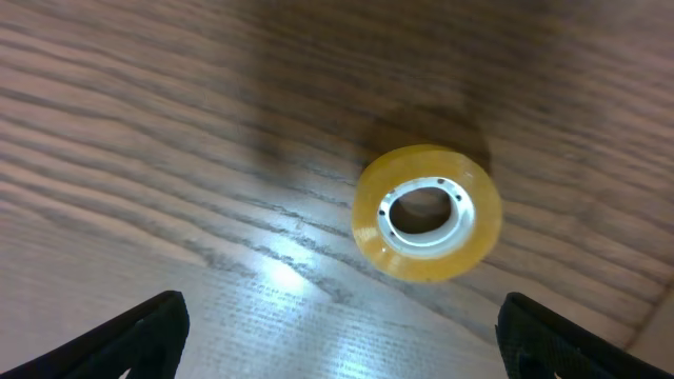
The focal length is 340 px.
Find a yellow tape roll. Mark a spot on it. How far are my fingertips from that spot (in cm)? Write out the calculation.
Where the fingertips would meet: at (336, 311), depth ~ 9.5 cm
Yellow tape roll: at (432, 256), depth ~ 13.6 cm
Forward = object depth - fingertip depth = 13.6 - 9.5 = 4.1 cm
Right of the fingertips ~ 3.8 cm
Down from the fingertips ~ -0.7 cm
Straight-line distance = sqrt(forward**2 + right**2 + down**2) = sqrt(4.1**2 + 3.8**2 + (-0.7)**2) = 5.6 cm
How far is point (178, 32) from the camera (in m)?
0.14
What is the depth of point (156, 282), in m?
0.17
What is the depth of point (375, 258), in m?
0.14
